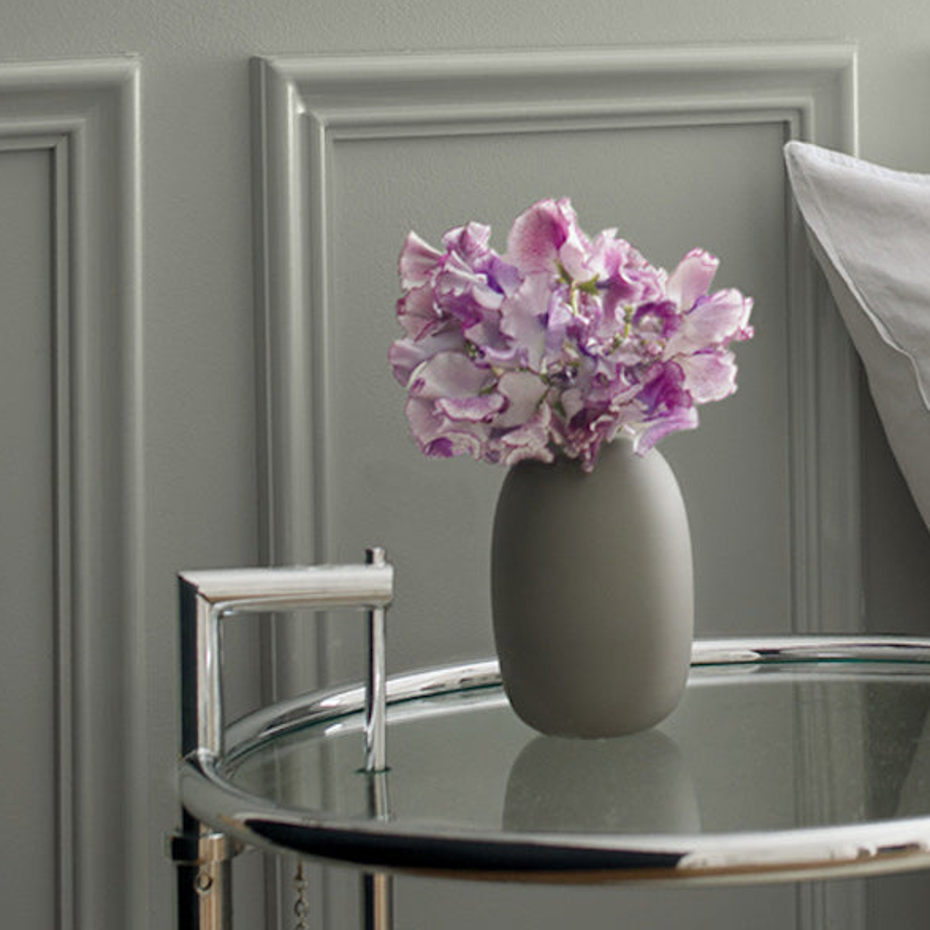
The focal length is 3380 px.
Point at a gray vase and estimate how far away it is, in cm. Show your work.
Pixel: (591, 591)
Endpoints: (594, 737), (602, 447)
Size in the image = sqrt((602 - 594)^2 + (737 - 447)^2) = 290 px
Physical size ≈ 14.0 cm
Distance = focal length * physical size / size in the image = 3380 * 14.0 / 290 = 163.2 cm
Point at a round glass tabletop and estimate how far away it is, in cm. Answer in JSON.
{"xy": [743, 767], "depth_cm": 164.8}
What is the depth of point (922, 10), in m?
2.117
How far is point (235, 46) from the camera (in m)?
1.852
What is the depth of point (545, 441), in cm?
163.2
